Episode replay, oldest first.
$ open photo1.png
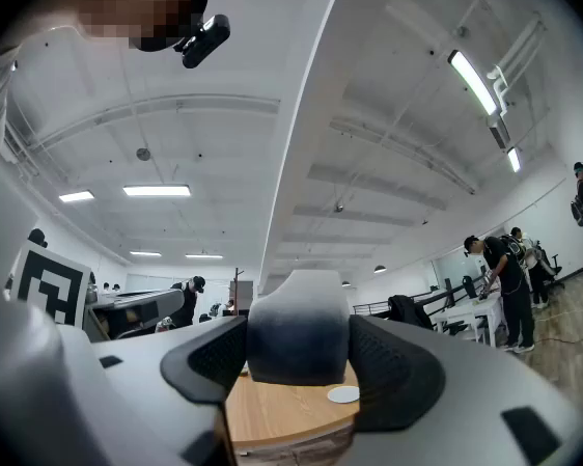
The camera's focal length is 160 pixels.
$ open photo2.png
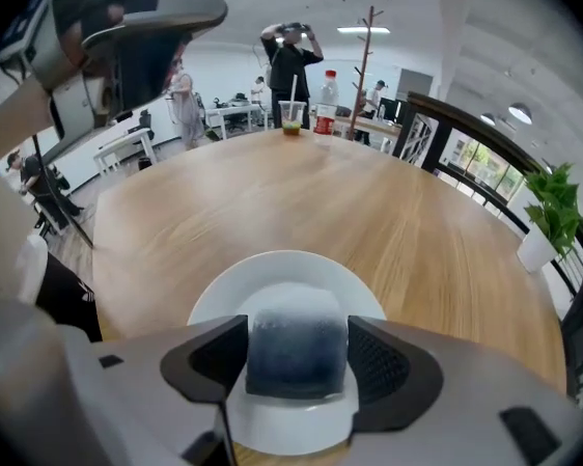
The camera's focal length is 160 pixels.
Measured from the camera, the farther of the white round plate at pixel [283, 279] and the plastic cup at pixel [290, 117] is the plastic cup.
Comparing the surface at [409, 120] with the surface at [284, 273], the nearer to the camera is the surface at [284, 273].
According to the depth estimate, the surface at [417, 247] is 0.18 metres from the camera.
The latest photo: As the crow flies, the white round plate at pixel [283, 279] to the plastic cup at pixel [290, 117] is 0.57 metres.
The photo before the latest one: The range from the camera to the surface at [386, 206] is 4.36 metres.
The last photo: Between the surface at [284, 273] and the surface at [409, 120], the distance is 0.76 metres.
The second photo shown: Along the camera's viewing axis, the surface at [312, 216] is 0.21 metres out.
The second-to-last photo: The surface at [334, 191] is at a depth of 3.74 metres.
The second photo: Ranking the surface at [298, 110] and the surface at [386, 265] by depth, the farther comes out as the surface at [298, 110].
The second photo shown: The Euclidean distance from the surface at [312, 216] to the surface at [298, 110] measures 0.49 metres.
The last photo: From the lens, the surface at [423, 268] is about 0.16 metres away.
